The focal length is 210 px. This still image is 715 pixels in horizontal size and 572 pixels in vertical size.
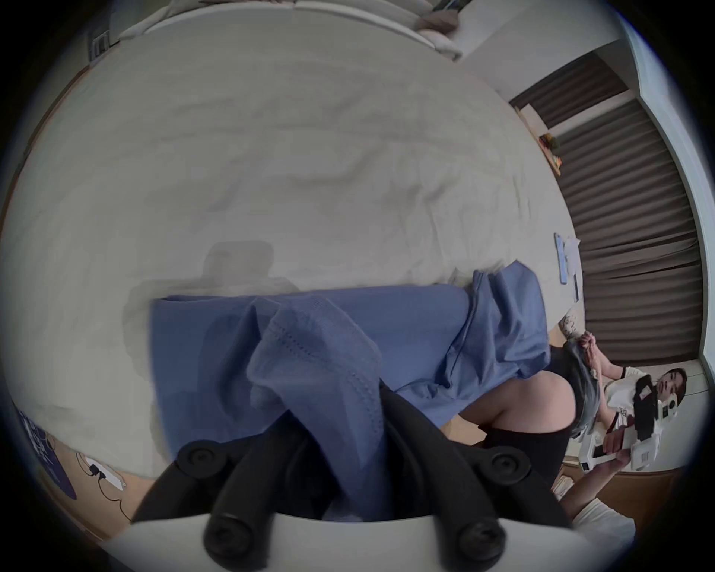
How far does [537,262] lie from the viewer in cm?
34.7

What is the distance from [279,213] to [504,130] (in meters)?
0.730

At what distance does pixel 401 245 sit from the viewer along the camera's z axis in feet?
0.645

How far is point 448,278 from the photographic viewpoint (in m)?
0.216

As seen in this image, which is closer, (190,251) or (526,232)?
(190,251)

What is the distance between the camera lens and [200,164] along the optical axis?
13.1cm

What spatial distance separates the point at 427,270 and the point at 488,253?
12.8 cm

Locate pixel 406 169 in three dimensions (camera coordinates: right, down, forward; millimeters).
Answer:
(56, -135, 216)

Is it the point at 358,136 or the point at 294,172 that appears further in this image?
the point at 358,136

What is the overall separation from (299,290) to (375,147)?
17.9cm

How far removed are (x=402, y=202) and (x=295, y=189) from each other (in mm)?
108

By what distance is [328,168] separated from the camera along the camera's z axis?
7.00 inches

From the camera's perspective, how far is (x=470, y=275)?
0.765ft

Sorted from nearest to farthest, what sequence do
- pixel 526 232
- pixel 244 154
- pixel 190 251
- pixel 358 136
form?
pixel 190 251 → pixel 244 154 → pixel 358 136 → pixel 526 232

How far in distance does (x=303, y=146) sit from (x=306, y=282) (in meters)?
0.134

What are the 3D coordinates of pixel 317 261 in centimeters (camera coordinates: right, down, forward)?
(-3.2, -1.9, 16.3)

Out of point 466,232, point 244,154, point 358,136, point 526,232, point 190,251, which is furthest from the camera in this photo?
point 526,232

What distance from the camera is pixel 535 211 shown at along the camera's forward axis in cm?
39.1

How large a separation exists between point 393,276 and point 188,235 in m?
0.176

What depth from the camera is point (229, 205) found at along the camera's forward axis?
0.140 m

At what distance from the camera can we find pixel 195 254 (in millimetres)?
126

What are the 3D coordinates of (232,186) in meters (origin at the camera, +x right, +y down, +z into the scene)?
(-0.104, -0.083, 0.142)
